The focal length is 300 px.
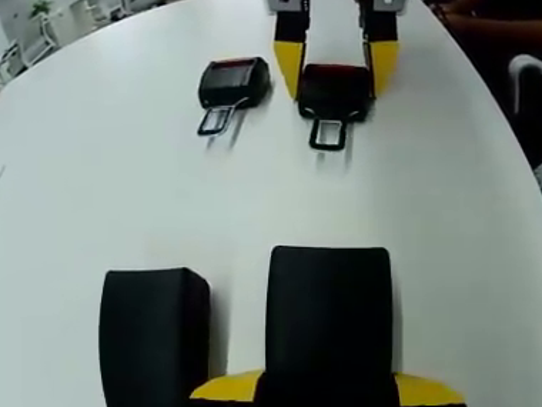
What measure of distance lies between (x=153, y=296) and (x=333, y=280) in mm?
74

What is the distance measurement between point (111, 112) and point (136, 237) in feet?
0.56

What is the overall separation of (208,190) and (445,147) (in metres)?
0.16

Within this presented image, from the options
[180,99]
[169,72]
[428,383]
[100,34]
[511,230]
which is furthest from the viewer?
[100,34]

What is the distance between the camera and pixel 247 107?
229 mm

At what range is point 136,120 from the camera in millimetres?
249

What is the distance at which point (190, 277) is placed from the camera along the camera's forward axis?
0.12 meters

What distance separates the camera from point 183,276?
0.12m

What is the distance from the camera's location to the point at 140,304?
0.373 ft

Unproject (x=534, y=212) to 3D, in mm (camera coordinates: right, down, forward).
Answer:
(168, 1, 140)

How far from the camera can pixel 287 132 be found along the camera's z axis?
0.20m

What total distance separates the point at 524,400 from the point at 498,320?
0.154ft

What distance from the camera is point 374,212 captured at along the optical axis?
0.520 ft

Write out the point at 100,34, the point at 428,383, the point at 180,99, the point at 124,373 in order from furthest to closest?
1. the point at 100,34
2. the point at 180,99
3. the point at 124,373
4. the point at 428,383

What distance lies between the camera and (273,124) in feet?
0.70

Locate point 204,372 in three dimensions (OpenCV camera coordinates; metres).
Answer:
(-0.032, 0.072, 0.116)

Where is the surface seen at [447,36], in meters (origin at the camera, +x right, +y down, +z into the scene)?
(0.208, -0.220, 0.291)

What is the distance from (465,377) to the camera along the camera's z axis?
0.326 ft

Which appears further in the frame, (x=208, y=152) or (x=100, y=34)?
(x=100, y=34)

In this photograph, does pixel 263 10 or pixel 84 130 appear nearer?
pixel 84 130

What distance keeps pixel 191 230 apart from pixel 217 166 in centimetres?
4.8

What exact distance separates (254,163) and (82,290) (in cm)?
13.9
